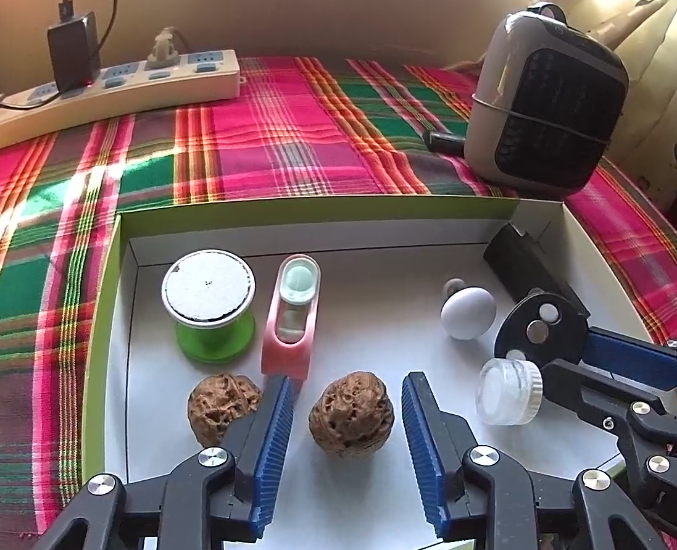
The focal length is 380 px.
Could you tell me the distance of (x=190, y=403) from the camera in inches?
4.46

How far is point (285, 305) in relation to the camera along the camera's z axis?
143 mm

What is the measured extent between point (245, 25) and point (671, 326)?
1.743ft

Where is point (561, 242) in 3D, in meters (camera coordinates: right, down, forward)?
(0.136, -0.021, 0.204)

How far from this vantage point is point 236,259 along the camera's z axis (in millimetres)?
139

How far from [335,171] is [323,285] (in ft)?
0.317

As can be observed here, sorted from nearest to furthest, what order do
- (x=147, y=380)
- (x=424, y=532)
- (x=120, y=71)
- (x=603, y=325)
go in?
(x=424, y=532), (x=147, y=380), (x=603, y=325), (x=120, y=71)

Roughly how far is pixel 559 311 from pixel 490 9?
491mm

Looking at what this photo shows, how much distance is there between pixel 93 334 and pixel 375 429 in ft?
0.321

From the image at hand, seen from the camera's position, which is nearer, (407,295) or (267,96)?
(407,295)

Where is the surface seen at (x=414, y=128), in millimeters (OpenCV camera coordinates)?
(65, -128, 308)

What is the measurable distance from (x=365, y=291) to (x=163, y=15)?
0.421 metres

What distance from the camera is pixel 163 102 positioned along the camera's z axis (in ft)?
0.899

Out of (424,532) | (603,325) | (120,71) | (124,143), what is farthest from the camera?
(120,71)

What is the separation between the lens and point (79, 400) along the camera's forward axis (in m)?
0.124

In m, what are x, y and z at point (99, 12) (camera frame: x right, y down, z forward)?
(-0.285, -0.314, 0.303)

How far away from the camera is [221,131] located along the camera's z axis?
0.259 m

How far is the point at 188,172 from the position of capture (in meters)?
0.220

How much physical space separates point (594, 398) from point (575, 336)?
0.140ft

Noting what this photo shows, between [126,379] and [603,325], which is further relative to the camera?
[603,325]

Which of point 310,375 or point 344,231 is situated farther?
point 344,231

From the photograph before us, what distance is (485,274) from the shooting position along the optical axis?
0.652ft

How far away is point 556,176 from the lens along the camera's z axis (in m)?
0.246
